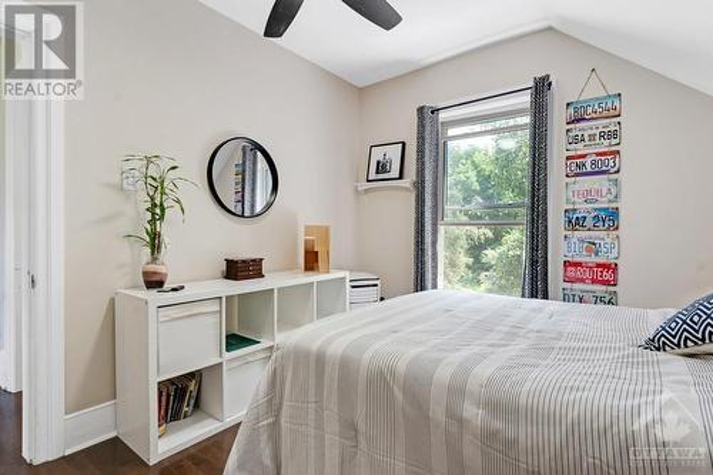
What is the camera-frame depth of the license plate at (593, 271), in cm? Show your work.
Edges: (562, 272), (618, 274)
True span across the view ≈ 35.9 cm
Span in pixels = √((618 − 562)² + (274 − 272)²) = 56 px
Focal length ≈ 370 px
Distance from the camera = focal length × true span / span in pixels = 370 × 35.9 / 56 = 237.2 cm
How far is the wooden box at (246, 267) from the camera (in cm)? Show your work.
Edges: (224, 269), (263, 268)
True span across the view ≈ 25.1 cm
Span in pixels = √((263 − 224)² + (269 − 268)²) = 39 px
Distance from the camera = focal length × true span / span in pixels = 370 × 25.1 / 39 = 238.1 cm
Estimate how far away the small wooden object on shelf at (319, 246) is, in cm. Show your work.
Edges: (317, 224), (317, 272)
True span across the view ≈ 36.4 cm
Span in pixels = 272 − 224 = 48 px
Distance from the camera = focal length × true span / span in pixels = 370 × 36.4 / 48 = 280.6 cm
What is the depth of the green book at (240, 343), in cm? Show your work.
Edges: (225, 349), (259, 341)
True span across the view ≈ 21.9 cm
Span in pixels = √((259 − 225)² + (349 − 341)²) = 35 px
Distance from the camera = focal length × true span / span in pixels = 370 × 21.9 / 35 = 231.5 cm
